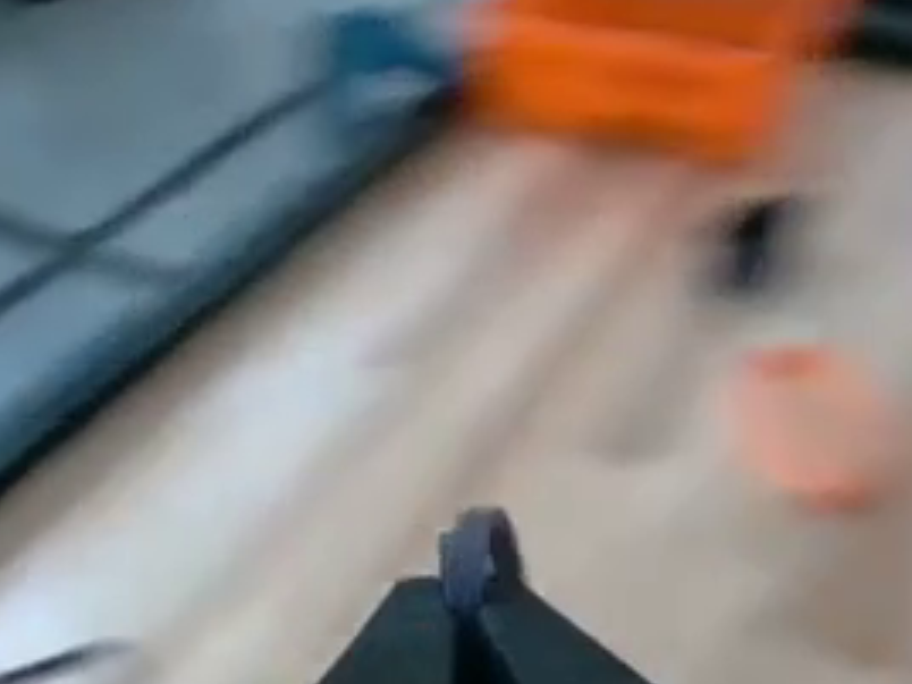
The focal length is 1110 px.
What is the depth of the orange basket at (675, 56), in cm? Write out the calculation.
Actual span ≈ 15.6 cm
Edges: (473, 15), (802, 70)
Span in the image = sqrt((802 - 473)^2 + (70 - 15)^2) = 334 px
Distance = focal length * actual span / span in the image = 1110 * 15.6 / 334 = 51.8 cm
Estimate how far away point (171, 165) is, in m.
2.49
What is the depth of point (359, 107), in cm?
59.5
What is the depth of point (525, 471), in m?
0.37
